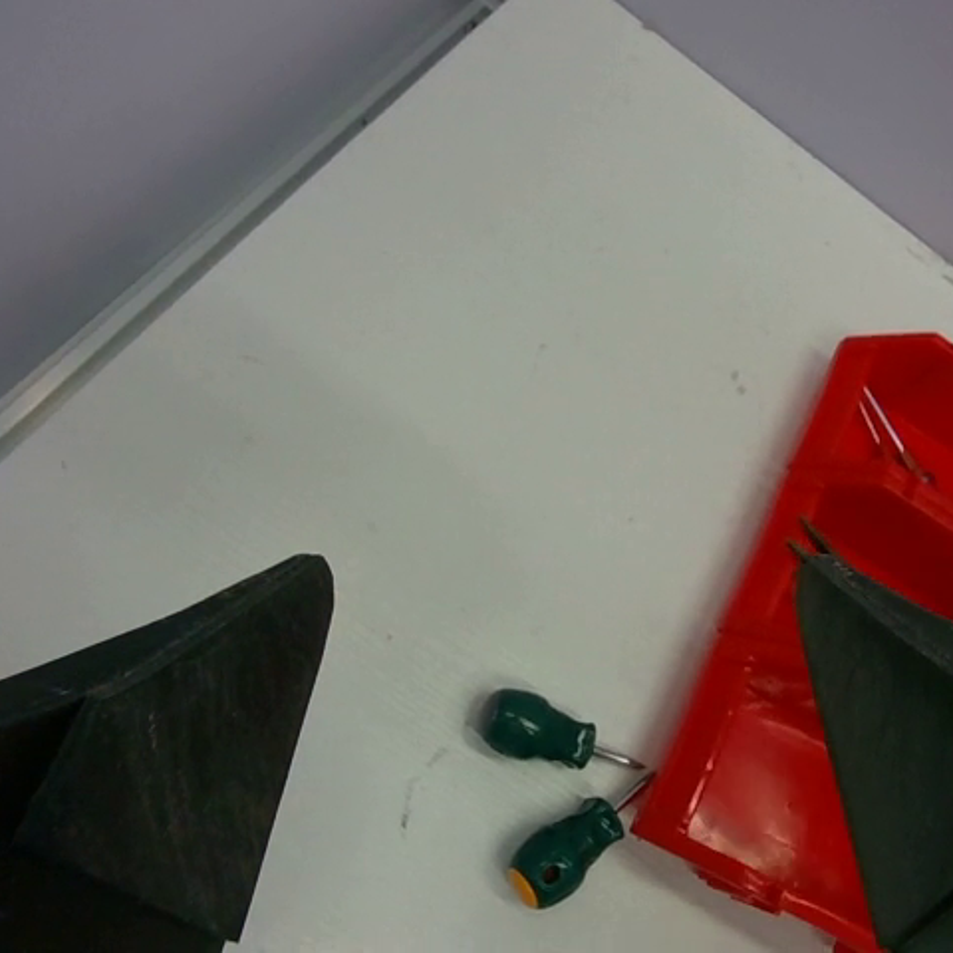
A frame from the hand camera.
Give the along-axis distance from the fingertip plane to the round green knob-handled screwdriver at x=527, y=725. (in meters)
0.07 m
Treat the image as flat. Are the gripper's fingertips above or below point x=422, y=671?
above
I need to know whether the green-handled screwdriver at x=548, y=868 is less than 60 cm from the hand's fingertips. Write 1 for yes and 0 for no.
1
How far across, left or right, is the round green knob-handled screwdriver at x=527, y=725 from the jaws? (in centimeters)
3 cm left
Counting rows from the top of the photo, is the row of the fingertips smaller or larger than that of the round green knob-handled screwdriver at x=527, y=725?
smaller
